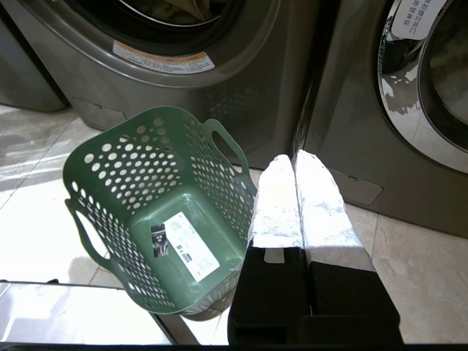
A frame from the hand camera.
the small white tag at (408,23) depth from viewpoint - 44.9 cm
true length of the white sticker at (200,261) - 19.1 cm
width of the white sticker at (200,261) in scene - 7.2 cm
